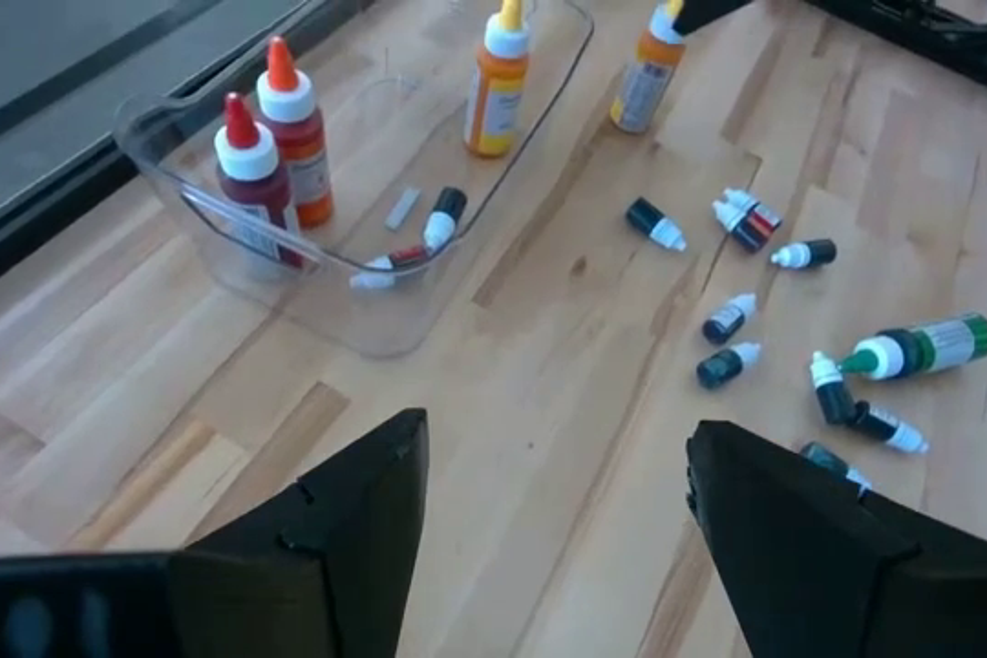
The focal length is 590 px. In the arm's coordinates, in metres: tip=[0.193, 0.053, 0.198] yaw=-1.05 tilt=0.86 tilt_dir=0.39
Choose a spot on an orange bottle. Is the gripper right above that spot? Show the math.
Orange bottle: pixel (499, 74)
Going straight down, the gripper lands at: (466, 578)
Offset right in the picture ≈ 0.004 m
Offset up in the picture ≈ 0.293 m
Picture right, in the arm's axes = (cos(yaw), sin(yaw)) = (cos(-1.05), sin(-1.05)) = (0.498, -0.867)
Picture up, in the arm's axes = (-sin(yaw), cos(yaw)) = (0.867, 0.498)
Move = offset right × picture right + offset up × picture up = 0.004 × (0.498, -0.867) + 0.293 × (0.867, 0.498) = (0.256, 0.142) m
New position = tip + move = (0.193, 0.053) + (0.256, 0.142) = (0.449, 0.195) m
Distance to move = √(0.256² + 0.142²) = 0.293 m
Lined up (within 0.02 m)? 0.293 ≥ 0.02, so no
